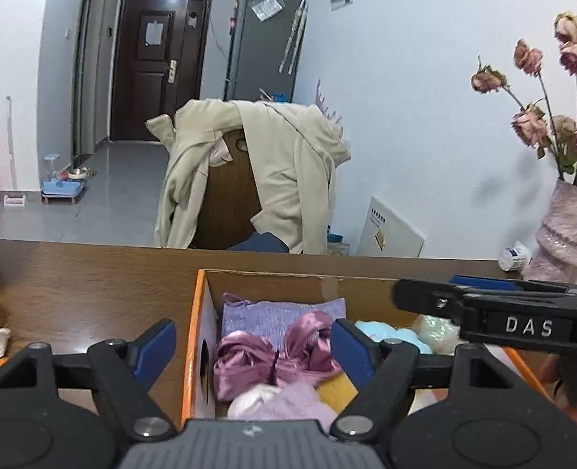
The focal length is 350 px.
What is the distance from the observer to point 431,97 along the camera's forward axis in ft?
3.675

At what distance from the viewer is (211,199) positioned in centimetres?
98.9

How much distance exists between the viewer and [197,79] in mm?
4003

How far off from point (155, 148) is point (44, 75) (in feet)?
6.743

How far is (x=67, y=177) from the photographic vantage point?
92.43 inches

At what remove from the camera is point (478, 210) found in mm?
919

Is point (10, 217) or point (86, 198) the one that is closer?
point (10, 217)

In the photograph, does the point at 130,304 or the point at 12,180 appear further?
the point at 12,180

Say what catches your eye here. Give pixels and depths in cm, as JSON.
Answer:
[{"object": "cardboard box", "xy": [194, 339], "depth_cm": 25.6}, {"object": "folded lavender knit", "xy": [256, 315], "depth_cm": 35.4}, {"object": "beige coat", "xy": [293, 171], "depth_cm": 100.9}]

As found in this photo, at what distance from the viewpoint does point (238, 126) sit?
0.962m

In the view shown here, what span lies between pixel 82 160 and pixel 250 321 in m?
3.578

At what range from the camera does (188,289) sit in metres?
0.426

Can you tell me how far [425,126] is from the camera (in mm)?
1164

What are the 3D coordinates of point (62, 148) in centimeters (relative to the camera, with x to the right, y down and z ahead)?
(-195.5, -76.6, 251.9)

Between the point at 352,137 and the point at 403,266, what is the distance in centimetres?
129.1

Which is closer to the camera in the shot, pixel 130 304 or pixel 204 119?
pixel 130 304

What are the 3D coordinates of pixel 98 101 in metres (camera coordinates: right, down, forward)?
(-2.176, -1.575, 3.411)

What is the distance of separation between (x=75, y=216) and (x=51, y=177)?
0.536 meters
